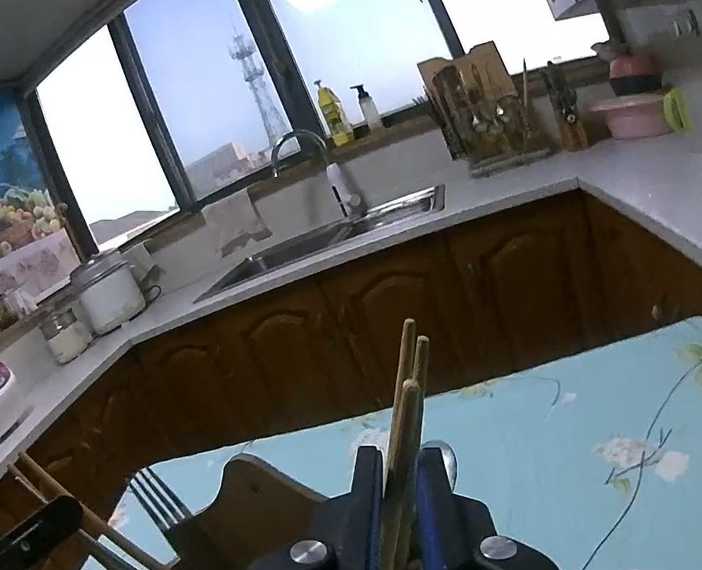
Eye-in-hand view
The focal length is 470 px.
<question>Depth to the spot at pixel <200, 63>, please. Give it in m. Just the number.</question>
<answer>1.815</answer>
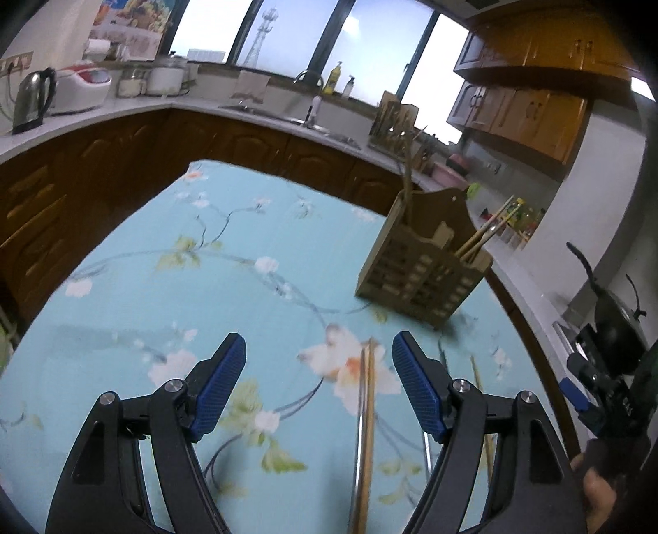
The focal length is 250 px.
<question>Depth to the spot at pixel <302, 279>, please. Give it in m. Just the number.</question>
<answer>0.327</answer>
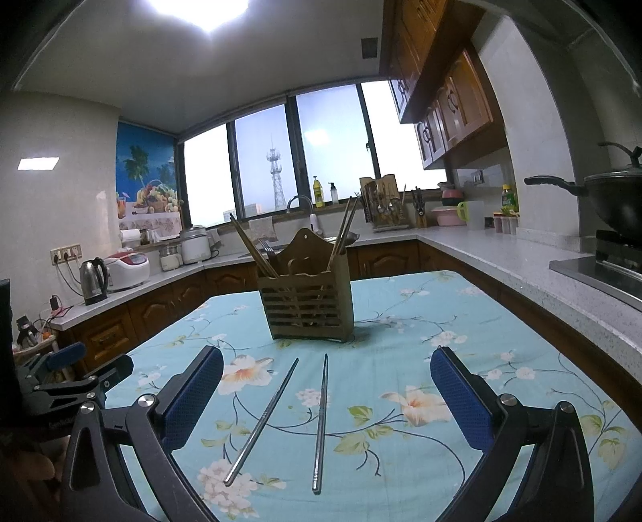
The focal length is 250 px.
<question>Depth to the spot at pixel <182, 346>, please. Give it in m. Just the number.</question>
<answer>0.434</answer>
